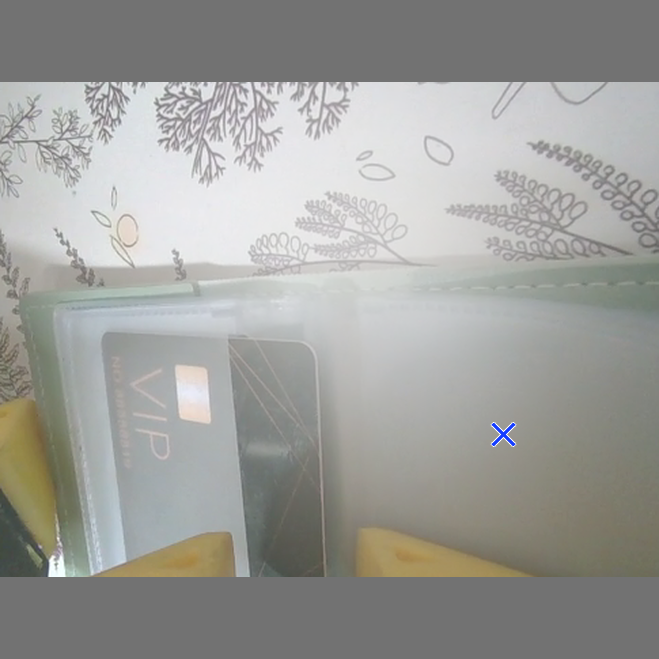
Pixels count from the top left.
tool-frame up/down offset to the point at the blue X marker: 2.8cm up
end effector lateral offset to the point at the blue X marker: 3.0cm right
